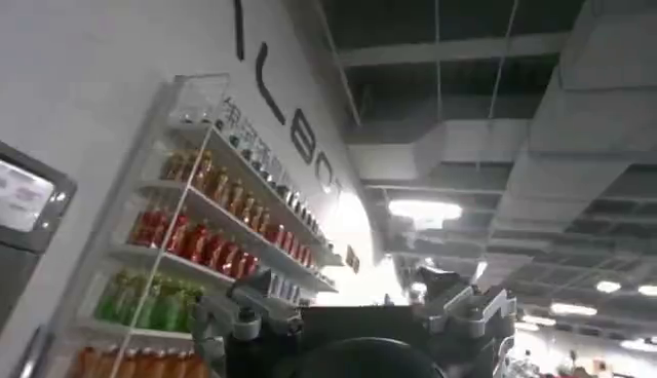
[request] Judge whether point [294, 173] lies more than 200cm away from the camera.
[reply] yes
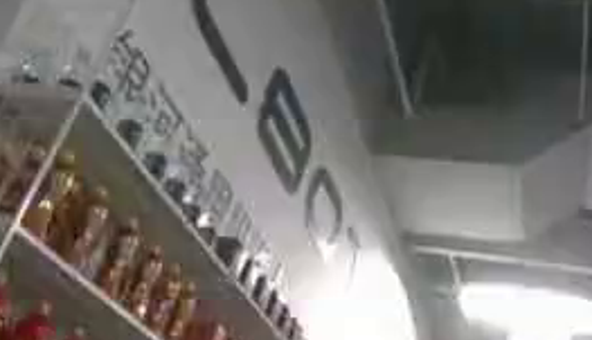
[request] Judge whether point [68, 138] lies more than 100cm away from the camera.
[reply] yes
